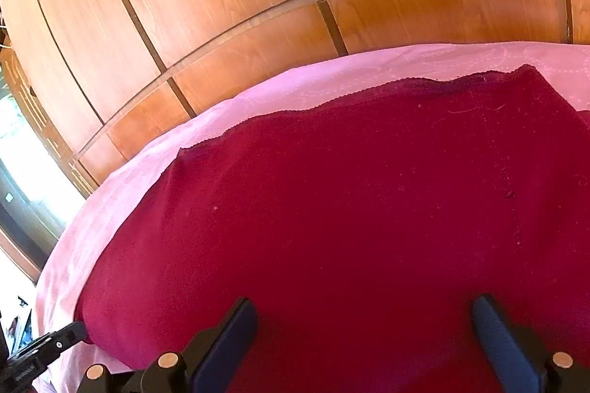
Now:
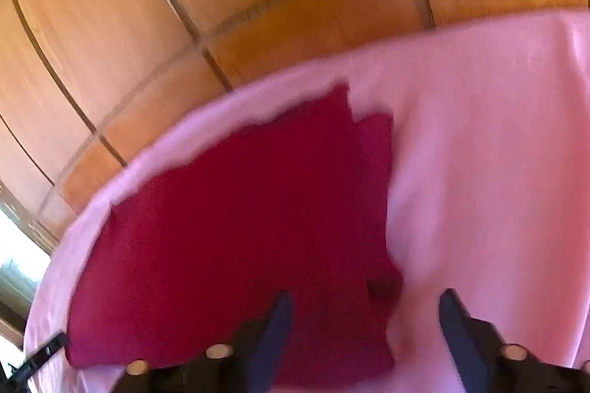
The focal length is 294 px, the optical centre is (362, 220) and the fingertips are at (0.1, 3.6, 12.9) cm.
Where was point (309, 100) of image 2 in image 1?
[496, 74]
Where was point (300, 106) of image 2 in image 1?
[485, 77]
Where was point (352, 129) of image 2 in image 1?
[576, 117]
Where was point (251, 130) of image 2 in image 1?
[418, 90]
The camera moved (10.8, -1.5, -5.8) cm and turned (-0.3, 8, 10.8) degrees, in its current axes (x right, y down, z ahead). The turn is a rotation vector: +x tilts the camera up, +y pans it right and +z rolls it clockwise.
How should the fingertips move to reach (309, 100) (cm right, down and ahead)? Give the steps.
Same point in image 1: (496, 74)
Lens distortion: too large to triangulate
Depth ≈ 27.9 cm
Right of the camera ≈ -5.4 cm
Down from the camera ≈ -12.2 cm
From the fingertips = (right, down, depth) − fingertips = (-5.4, -12.2, 27.9) − (0.1, 3.6, 12.9) = (-5.5, -15.8, 15.0) cm
If I closed now, would that point be between the fingertips? no
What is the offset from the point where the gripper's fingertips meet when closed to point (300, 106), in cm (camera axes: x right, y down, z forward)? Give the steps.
Same point in image 1: (485, 77)
Lens distortion: too large to triangulate
Depth ≈ 27.9 cm
Right of the camera ≈ -6.3 cm
Down from the camera ≈ -11.7 cm
From the fingertips = (right, down, depth) − fingertips = (-6.3, -11.7, 27.9) − (0.1, 3.6, 12.9) = (-6.4, -15.3, 15.0) cm
If I closed now, would that point be between the fingertips? no
